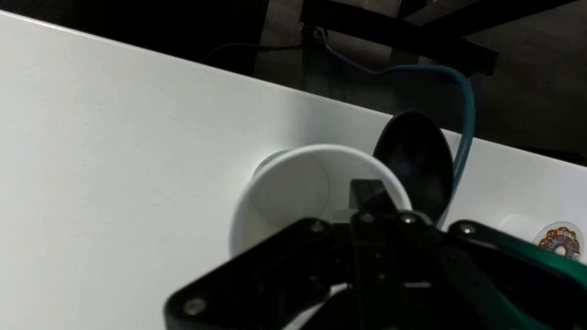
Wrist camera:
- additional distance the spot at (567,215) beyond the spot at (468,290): 9.3 inches
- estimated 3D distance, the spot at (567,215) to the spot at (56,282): 16.7 inches
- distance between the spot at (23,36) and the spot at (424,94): 45.2 inches
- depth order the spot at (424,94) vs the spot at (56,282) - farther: The spot at (424,94)
